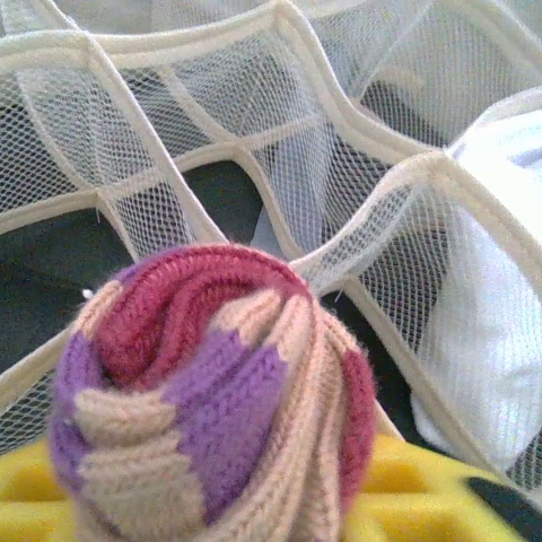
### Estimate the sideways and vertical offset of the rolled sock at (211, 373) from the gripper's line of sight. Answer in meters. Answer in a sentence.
The in-plane displacement between the gripper axis and the rolled sock at (211, 373) amounts to 0.00 meters left and 0.03 meters up.

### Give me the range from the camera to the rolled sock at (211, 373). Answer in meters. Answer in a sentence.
The rolled sock at (211, 373) is at a depth of 0.06 meters.

